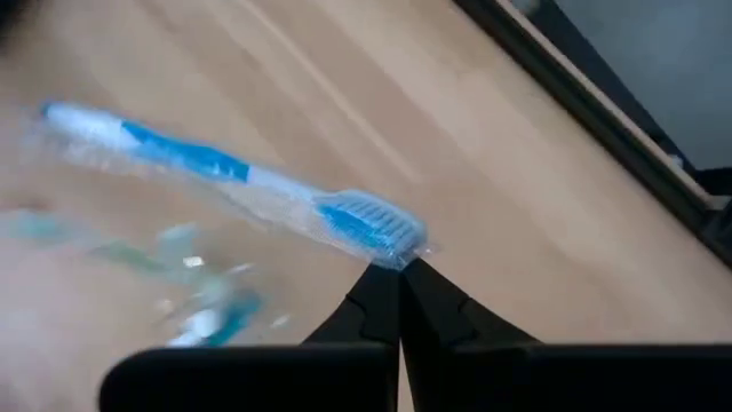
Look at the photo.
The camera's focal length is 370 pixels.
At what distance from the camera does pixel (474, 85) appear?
14.6 inches
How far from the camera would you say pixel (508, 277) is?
14.6 inches
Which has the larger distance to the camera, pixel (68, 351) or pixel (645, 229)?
pixel (68, 351)
